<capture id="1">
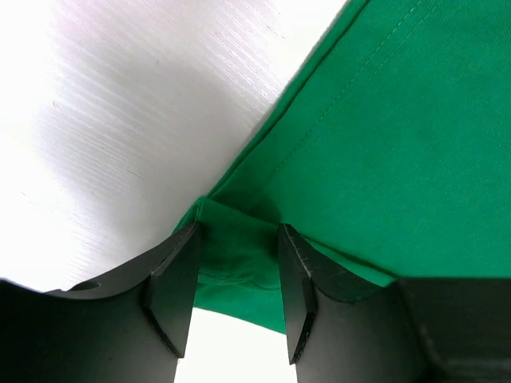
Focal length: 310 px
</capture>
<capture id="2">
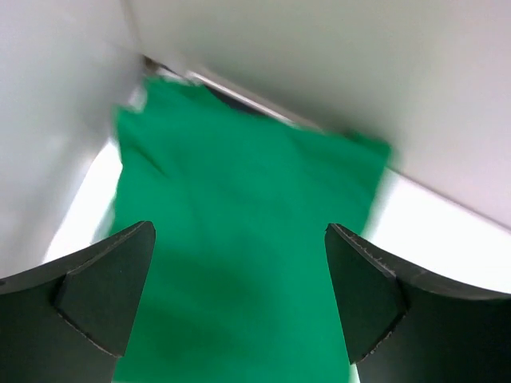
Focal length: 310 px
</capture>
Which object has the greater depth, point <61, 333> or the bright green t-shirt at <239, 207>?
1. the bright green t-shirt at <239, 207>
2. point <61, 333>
1.
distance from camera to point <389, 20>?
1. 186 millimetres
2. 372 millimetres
1.
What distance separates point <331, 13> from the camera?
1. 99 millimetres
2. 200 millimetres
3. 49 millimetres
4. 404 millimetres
2.
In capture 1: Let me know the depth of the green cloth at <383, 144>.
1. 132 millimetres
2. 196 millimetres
1.
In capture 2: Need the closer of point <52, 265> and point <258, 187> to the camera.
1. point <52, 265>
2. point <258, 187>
1.
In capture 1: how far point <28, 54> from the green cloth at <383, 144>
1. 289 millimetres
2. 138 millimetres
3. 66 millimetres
2.
